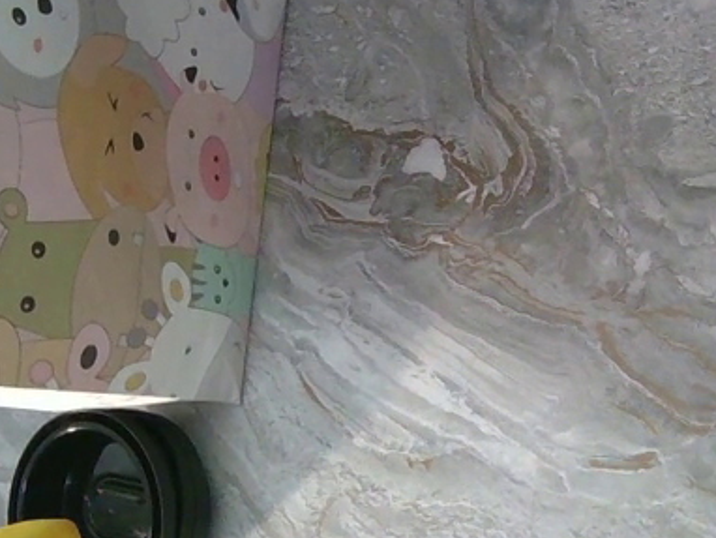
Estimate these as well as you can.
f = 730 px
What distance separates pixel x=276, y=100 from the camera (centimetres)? Around 37.1 cm.
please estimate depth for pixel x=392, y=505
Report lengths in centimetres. Around 29.3 cm.
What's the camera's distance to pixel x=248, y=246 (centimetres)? Around 34.8 cm.
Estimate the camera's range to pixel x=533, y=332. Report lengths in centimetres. Around 27.5 cm.
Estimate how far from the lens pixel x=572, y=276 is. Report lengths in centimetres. Around 27.2 cm.
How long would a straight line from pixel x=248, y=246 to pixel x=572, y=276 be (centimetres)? Around 15.3 cm.
